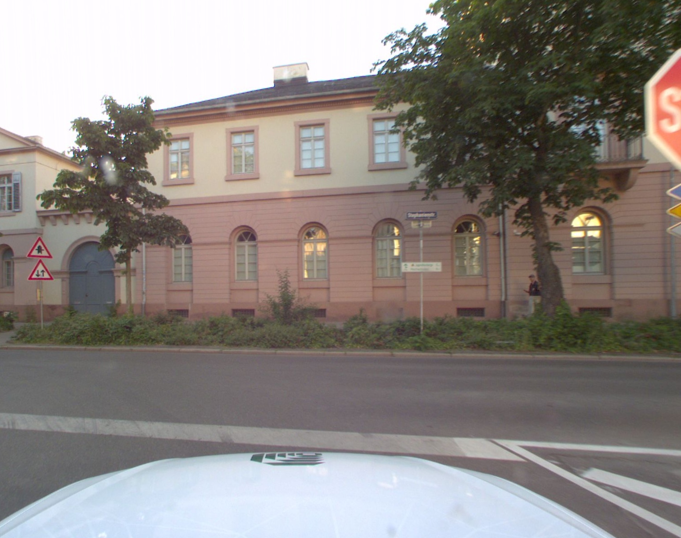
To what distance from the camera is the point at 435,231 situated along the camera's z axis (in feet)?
59.0

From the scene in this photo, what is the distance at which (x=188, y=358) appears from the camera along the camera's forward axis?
378 inches

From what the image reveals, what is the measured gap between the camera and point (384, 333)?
12.7 metres

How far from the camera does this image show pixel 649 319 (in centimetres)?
1361

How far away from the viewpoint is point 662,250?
16.8 metres

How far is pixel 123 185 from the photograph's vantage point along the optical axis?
38.8ft

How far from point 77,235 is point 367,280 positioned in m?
14.2

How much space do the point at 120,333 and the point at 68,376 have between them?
5.80 metres

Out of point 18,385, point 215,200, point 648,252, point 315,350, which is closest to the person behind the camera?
point 18,385

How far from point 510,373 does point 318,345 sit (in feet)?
17.0

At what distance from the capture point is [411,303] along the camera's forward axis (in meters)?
17.8

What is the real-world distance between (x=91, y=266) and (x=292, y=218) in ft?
34.4

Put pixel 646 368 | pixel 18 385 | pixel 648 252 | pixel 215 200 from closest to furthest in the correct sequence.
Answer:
pixel 18 385
pixel 646 368
pixel 648 252
pixel 215 200

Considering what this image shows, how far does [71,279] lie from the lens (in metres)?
20.1

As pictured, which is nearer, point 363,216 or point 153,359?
point 153,359

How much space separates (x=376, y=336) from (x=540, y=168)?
19.3ft

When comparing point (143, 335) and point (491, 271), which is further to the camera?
point (491, 271)

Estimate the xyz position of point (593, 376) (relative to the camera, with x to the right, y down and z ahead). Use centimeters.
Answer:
(405, 175, 772)

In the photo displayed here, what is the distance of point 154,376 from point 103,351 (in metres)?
4.69

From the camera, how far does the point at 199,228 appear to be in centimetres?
1893

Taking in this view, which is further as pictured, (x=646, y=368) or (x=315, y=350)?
(x=315, y=350)

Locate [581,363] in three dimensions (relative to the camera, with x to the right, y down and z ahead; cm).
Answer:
(472, 187, 941)

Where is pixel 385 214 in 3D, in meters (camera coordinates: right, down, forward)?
(1.68, -2.16, 18.24)
